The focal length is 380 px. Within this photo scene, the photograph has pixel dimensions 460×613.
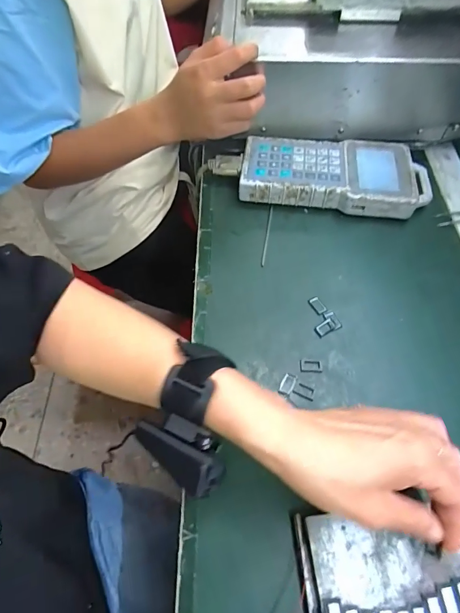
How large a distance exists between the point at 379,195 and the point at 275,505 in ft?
1.105

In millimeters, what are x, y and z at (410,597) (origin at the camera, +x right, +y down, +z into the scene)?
(122, 196, 255)

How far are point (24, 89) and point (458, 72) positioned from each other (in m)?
0.504

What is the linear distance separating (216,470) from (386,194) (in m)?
0.347

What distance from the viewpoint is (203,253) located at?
0.427m

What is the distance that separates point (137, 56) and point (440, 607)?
696 mm

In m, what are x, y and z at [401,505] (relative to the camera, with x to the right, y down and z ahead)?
(0.106, 0.123, 0.235)

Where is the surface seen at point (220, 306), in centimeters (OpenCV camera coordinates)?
(-1.0, 0.0, 39.2)

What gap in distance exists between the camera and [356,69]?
42.8 cm

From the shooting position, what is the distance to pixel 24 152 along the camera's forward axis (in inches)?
19.44

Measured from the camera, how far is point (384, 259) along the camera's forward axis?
43.0 centimetres

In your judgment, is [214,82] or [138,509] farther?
[138,509]

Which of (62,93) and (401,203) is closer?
(401,203)

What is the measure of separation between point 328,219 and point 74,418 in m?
0.906

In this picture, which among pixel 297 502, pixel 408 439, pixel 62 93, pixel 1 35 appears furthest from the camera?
pixel 62 93

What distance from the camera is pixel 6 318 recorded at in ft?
0.814

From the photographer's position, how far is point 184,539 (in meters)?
0.288

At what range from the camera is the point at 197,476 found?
254mm

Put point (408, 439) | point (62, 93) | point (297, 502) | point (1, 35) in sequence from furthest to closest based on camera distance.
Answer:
point (62, 93)
point (1, 35)
point (297, 502)
point (408, 439)

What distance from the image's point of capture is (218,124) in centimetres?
43.7

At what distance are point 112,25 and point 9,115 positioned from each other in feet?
0.601

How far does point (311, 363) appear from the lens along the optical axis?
0.358 metres

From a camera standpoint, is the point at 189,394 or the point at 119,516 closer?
the point at 189,394
